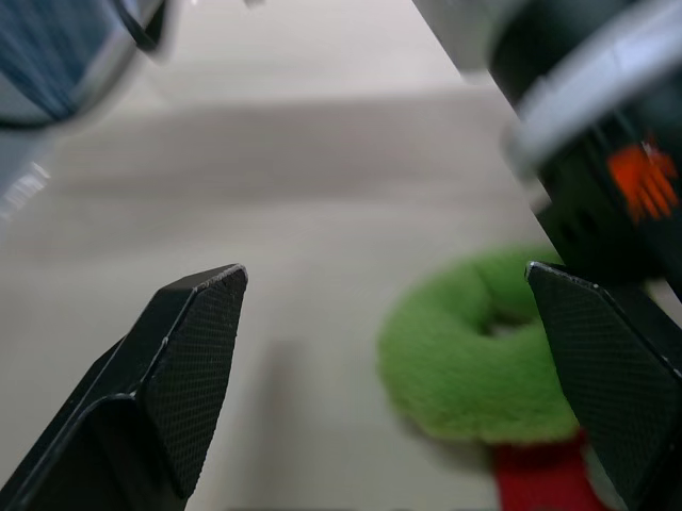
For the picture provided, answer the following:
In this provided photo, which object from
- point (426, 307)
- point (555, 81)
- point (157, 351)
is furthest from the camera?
point (426, 307)

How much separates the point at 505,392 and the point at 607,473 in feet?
0.08

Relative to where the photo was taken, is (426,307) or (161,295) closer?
(161,295)

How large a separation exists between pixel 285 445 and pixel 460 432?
0.04 m

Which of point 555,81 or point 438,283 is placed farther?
point 438,283

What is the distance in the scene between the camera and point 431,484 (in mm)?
93

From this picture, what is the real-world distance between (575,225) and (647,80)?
0.03 metres

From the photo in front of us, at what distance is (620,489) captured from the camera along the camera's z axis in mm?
65

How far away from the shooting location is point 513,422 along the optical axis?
0.300ft

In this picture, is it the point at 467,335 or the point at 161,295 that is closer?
the point at 161,295

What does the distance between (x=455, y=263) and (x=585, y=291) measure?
0.05 m

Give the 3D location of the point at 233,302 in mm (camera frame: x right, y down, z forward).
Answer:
(-25, 11, 95)

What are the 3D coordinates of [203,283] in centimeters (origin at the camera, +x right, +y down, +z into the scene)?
(-2.6, 0.5, 7.7)

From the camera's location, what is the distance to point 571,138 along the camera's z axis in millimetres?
82

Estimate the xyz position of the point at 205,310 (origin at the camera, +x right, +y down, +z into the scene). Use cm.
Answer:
(-2.5, 1.0, 7.5)

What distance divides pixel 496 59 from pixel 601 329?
0.236 feet

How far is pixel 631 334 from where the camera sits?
6.4 cm

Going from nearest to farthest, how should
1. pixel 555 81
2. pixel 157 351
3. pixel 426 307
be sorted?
pixel 157 351 < pixel 555 81 < pixel 426 307

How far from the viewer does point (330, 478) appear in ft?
0.31

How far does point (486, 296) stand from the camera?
112 millimetres

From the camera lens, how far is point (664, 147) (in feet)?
0.24

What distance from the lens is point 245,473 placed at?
3.57 inches
